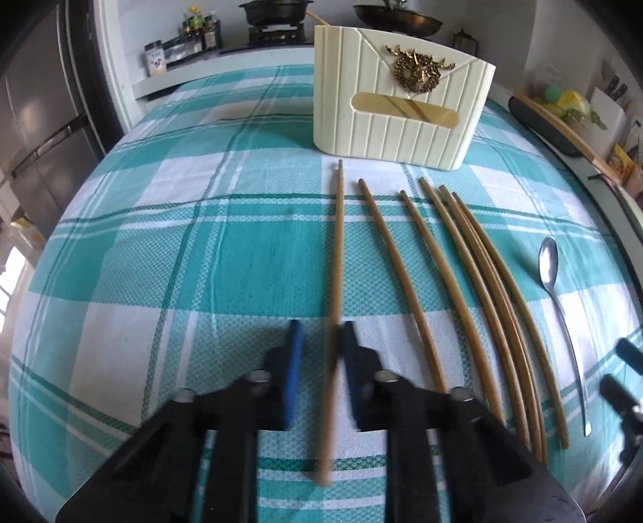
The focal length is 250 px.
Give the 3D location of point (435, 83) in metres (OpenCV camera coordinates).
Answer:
(0.093, -0.146, 0.142)

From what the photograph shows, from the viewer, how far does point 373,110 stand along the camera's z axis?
0.176 m

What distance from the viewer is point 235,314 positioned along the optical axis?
13.0 cm

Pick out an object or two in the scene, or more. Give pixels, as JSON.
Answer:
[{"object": "spoon", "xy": [549, 262]}]

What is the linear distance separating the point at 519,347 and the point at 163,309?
224mm

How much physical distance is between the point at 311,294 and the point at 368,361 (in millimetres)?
59

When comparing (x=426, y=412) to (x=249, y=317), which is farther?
(x=249, y=317)

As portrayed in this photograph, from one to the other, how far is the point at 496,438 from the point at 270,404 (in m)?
0.073

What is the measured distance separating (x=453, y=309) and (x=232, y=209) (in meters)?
0.167

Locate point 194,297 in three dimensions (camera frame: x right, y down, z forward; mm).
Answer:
(-75, 19, 135)

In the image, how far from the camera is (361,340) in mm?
124

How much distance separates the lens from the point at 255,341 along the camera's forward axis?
12.3 cm

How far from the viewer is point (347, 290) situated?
0.141 meters

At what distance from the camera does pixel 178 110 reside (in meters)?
0.328

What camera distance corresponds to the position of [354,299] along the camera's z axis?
0.138m

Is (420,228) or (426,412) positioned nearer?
(426,412)

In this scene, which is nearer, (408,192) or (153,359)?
(153,359)

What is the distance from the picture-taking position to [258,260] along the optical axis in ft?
0.495
